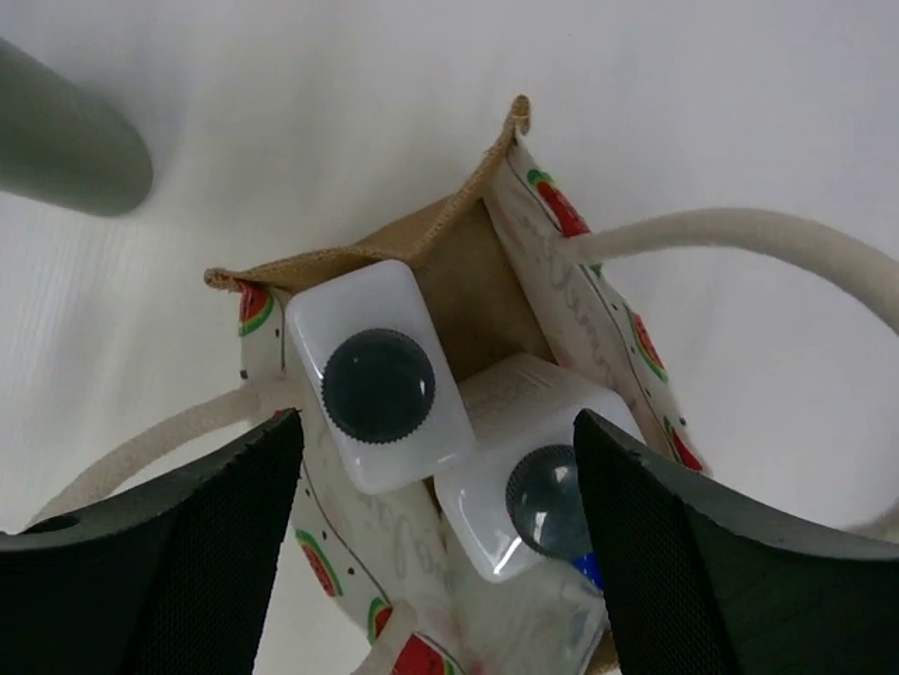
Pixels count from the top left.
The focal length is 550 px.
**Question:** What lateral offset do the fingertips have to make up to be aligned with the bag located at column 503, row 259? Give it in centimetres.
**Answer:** right: 3.8

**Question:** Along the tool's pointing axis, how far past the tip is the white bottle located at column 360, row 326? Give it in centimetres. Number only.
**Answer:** 3.9

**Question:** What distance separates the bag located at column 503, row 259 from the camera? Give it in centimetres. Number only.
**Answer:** 34.0

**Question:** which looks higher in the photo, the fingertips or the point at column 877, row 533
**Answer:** the fingertips

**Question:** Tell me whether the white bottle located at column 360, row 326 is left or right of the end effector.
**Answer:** left

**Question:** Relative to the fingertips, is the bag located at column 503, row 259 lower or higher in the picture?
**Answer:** higher

